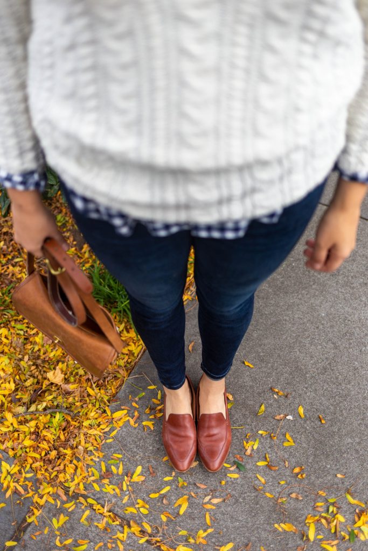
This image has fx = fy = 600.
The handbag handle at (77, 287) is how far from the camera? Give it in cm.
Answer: 93.3 cm
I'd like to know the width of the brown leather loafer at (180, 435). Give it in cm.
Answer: 7.6 cm
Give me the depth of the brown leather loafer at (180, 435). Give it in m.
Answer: 1.333 m
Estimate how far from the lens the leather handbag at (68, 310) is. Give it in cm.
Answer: 106.0 cm
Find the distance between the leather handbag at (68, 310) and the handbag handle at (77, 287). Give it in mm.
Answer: 141 mm
